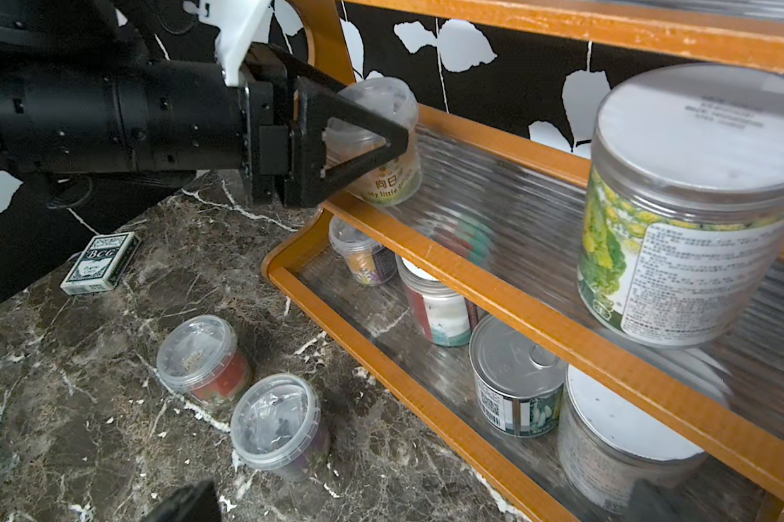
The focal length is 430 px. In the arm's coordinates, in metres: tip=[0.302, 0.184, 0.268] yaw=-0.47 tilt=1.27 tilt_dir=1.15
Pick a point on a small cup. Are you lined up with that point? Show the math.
Small cup: pixel (361, 259)
Going straight down, the gripper lands: below the picture
Error right in the picture ≈ -0.090 m
Error up in the picture ≈ 0.278 m
Picture right, in the arm's axes = (cos(yaw), sin(yaw)) = (cos(-0.47), sin(-0.47)) = (0.892, -0.453)
Picture up, in the arm's axes = (-sin(yaw), cos(yaw)) = (0.453, 0.892)
Move = error right * picture right + error up * picture up = -0.090 * (0.892, -0.453) + 0.278 * (0.453, 0.892) = (0.046, 0.289) m
New position = tip + move = (0.302, 0.184) + (0.046, 0.289) = (0.348, 0.473) m
Length of the move = sqrt(0.046^2 + 0.289^2) = 0.293 m
Lined up (within 0.02 m)? 0.293 >= 0.02, so no
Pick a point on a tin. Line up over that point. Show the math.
Tin: pixel (518, 389)
Going straight down, the gripper lands: below the picture
Error right in the picture ≈ 0.043 m
Error up in the picture ≈ 0.124 m
Picture right, in the arm's axes = (cos(yaw), sin(yaw)) = (cos(-0.47), sin(-0.47)) = (0.892, -0.453)
Picture up, in the arm's axes = (-sin(yaw), cos(yaw)) = (0.453, 0.892)
Move = error right * picture right + error up * picture up = 0.043 * (0.892, -0.453) + 0.124 * (0.453, 0.892) = (0.095, 0.091) m
New position = tip + move = (0.302, 0.184) + (0.095, 0.091) = (0.397, 0.275) m
Length of the move = sqrt(0.095^2 + 0.091^2) = 0.132 m
Lined up before the move (within 0.02 m)? 0.132 >= 0.02, so no
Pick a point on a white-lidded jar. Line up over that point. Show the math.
White-lidded jar: pixel (694, 200)
Going straight down, the gripper lands: below the picture
Error right in the picture ≈ 0.099 m
Error up in the picture ≈ 0.092 m
Picture right, in the arm's axes = (cos(yaw), sin(yaw)) = (cos(-0.47), sin(-0.47)) = (0.892, -0.453)
Picture up, in the arm's axes = (-sin(yaw), cos(yaw)) = (0.453, 0.892)
Move = error right * picture right + error up * picture up = 0.099 * (0.892, -0.453) + 0.092 * (0.453, 0.892) = (0.130, 0.037) m
New position = tip + move = (0.302, 0.184) + (0.130, 0.037) = (0.432, 0.221) m
Length of the move = sqrt(0.130^2 + 0.037^2) = 0.135 m
Lined up before the move (within 0.02 m)? 0.135 >= 0.02, so no
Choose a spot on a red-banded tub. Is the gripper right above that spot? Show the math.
Red-banded tub: pixel (435, 304)
Going straight down, the gripper lands: below the picture
Error right in the picture ≈ -0.015 m
Error up in the picture ≈ 0.203 m
Picture right, in the arm's axes = (cos(yaw), sin(yaw)) = (cos(-0.47), sin(-0.47)) = (0.892, -0.453)
Picture up, in the arm's axes = (-sin(yaw), cos(yaw)) = (0.453, 0.892)
Move = error right * picture right + error up * picture up = -0.015 * (0.892, -0.453) + 0.203 * (0.453, 0.892) = (0.079, 0.188) m
New position = tip + move = (0.302, 0.184) + (0.079, 0.188) = (0.381, 0.372) m
Length of the move = sqrt(0.079^2 + 0.188^2) = 0.204 m
Lined up (within 0.02 m)? 0.204 >= 0.02, so no
